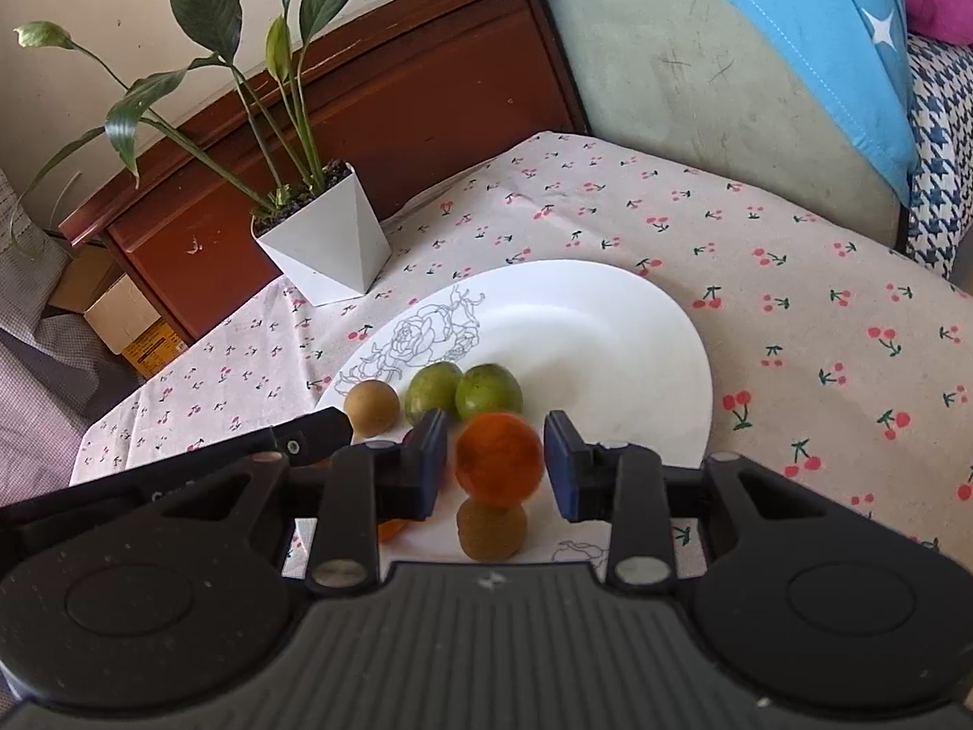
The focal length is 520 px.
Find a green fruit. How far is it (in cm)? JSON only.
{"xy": [487, 389], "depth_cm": 21.3}
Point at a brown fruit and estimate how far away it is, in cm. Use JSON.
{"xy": [491, 533], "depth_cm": 16.7}
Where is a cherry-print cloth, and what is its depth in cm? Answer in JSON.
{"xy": [860, 377], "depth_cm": 17.0}
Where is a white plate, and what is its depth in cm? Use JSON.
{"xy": [599, 346], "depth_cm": 24.0}
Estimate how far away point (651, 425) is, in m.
0.19
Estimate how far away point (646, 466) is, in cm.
8.6
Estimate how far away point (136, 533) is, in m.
0.06
